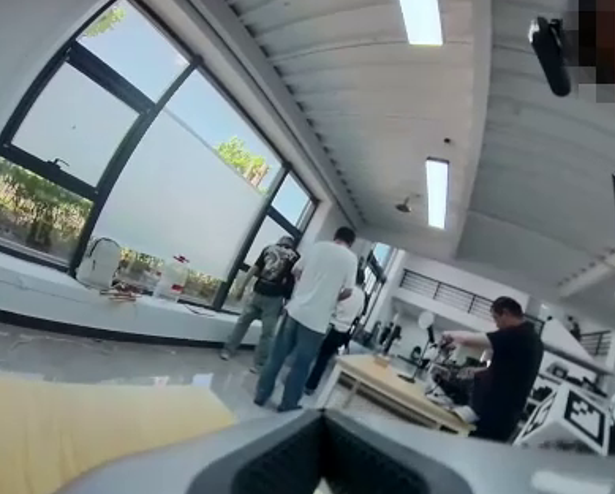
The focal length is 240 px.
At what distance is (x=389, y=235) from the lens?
4.252 metres

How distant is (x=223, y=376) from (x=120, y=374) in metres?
0.956

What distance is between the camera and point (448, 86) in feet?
4.938

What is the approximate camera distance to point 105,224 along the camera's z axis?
168.5 centimetres

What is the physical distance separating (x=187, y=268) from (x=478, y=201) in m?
3.200

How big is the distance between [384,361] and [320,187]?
8.269 feet

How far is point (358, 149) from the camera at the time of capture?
9.086 feet

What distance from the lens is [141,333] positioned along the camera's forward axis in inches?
70.79

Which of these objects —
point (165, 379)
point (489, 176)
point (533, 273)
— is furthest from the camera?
point (533, 273)

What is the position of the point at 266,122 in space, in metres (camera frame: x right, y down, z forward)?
(-0.450, -1.379, 2.542)

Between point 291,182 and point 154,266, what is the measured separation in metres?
2.148

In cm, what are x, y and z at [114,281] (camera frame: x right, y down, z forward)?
(-167.8, 23.5, 174.0)

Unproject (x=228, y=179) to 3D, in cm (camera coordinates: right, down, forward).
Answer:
(-87.3, -76.3, 260.5)

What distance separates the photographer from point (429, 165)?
190.2cm

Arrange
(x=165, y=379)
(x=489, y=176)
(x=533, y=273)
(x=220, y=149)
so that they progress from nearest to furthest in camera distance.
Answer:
(x=165, y=379) < (x=489, y=176) < (x=220, y=149) < (x=533, y=273)

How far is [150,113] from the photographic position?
1724mm

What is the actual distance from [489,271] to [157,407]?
4.346 meters

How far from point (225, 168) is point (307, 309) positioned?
1.775 m

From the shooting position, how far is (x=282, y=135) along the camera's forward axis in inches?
105.01

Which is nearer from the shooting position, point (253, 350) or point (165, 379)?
point (165, 379)

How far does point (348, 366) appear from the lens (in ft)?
4.712

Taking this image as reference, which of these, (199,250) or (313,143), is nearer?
(199,250)

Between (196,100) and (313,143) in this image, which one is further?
(313,143)
